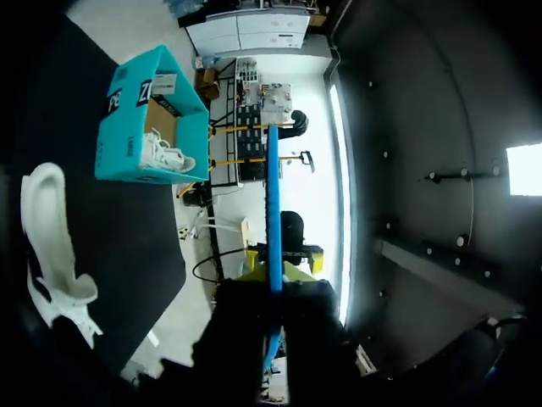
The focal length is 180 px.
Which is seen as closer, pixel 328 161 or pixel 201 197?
pixel 201 197

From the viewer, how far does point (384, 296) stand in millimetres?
2875

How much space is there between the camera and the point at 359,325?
326.3 centimetres

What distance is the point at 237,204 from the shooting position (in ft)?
10.24

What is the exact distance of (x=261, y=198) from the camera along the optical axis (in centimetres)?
312.9

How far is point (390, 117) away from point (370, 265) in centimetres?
295.1

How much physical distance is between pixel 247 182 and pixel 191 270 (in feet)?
5.21

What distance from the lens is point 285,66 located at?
2.78 metres

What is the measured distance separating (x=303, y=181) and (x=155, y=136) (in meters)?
2.89

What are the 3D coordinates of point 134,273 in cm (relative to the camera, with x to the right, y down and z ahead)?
(-36.5, 19.2, 32.3)

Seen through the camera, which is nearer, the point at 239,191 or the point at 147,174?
the point at 147,174

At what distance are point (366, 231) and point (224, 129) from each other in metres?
3.13

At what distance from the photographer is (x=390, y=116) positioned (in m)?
2.50

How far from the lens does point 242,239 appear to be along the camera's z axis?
2.58 meters

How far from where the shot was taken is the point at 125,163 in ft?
0.75

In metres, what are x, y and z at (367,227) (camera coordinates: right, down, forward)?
(1.781, 0.548, 3.110)

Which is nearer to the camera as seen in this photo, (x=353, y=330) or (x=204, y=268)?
(x=204, y=268)

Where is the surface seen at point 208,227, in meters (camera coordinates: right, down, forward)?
(-1.228, 0.522, 3.108)

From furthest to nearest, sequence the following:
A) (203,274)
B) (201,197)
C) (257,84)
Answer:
(257,84) → (203,274) → (201,197)

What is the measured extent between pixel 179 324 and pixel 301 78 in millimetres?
4554

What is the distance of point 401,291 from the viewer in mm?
2422

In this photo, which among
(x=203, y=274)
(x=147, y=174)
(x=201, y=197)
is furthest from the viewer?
(x=203, y=274)

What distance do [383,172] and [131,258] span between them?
147.11 inches
